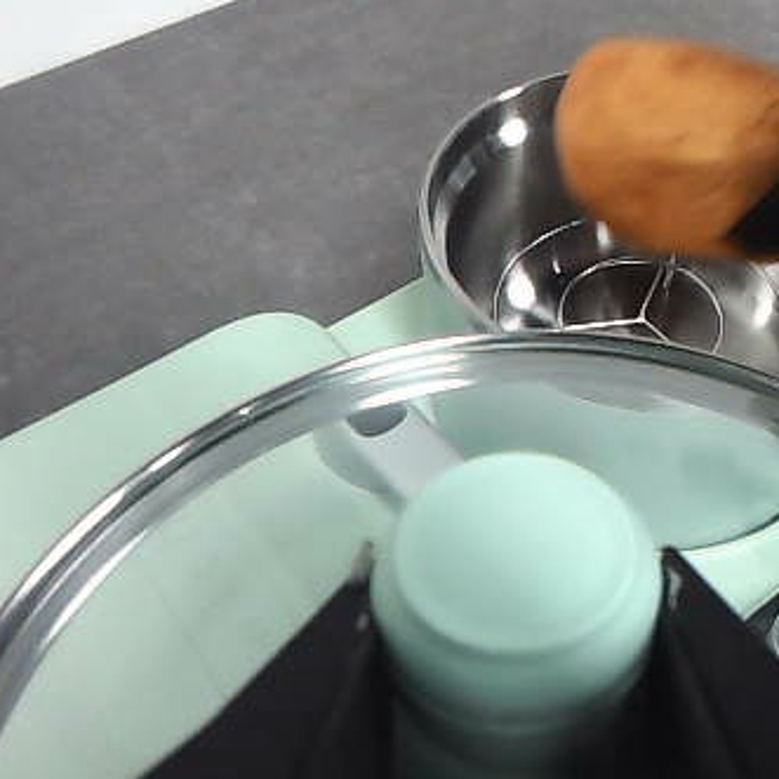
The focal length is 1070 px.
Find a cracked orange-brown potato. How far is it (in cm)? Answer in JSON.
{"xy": [676, 132], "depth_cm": 31.2}
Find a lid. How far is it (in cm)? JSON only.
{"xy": [410, 634], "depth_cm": 10.3}
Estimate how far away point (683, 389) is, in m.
0.18
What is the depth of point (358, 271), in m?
0.52
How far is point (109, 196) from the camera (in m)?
0.55
